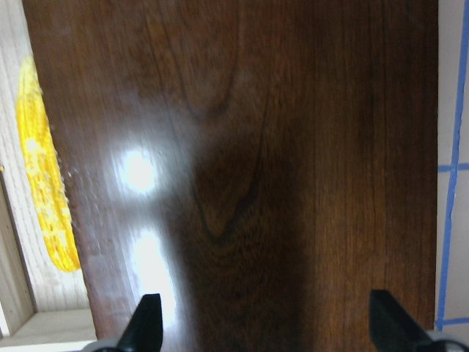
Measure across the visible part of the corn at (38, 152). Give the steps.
True size ≈ 16.3 cm
Edge pixels: (20, 73), (66, 271)
Apparent size = √((66 − 20)² + (271 − 73)²) = 203 px
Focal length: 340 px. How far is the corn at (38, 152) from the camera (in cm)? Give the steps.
Depth = focal length × true size / apparent size = 340 × 16.3 / 203 = 27.3 cm
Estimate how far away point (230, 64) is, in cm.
20.6
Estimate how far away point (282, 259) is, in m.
0.236
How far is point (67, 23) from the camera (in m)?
0.199
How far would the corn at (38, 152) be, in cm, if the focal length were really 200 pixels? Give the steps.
Depth = focal length × true size / apparent size = 200 × 16.3 / 203 = 16.1 cm
